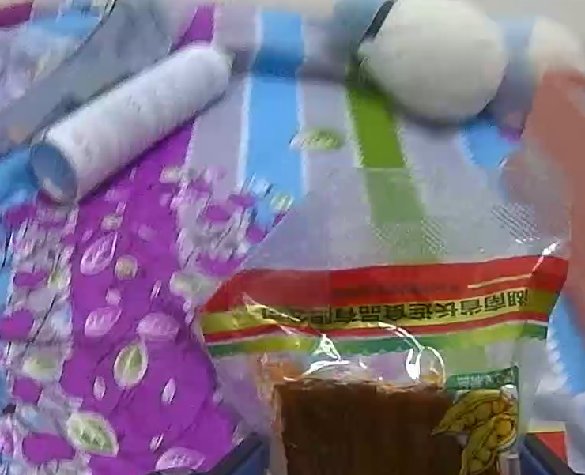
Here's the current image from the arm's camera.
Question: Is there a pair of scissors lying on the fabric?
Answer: No, there isn't.

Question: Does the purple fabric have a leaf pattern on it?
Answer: Yes, it does.

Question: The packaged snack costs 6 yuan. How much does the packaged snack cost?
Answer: 6 yuan

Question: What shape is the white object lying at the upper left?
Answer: A cylinder

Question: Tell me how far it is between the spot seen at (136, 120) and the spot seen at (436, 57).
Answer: roughly 27.0 cm

